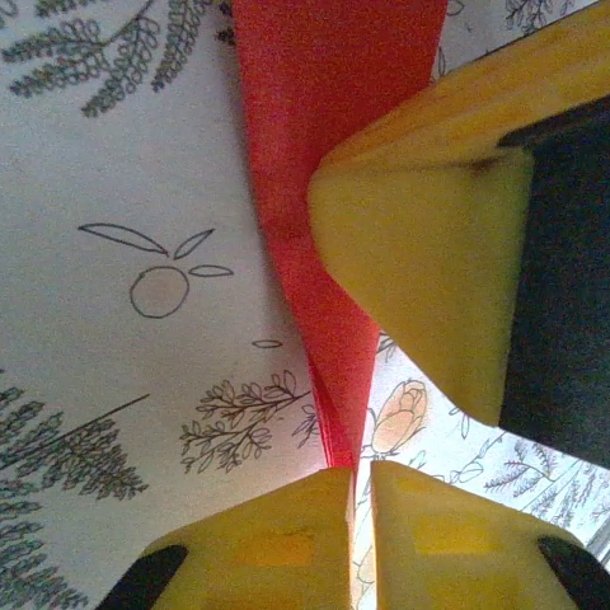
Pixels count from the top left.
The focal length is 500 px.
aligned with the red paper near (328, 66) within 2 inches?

No

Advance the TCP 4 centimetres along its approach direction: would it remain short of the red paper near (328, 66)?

No

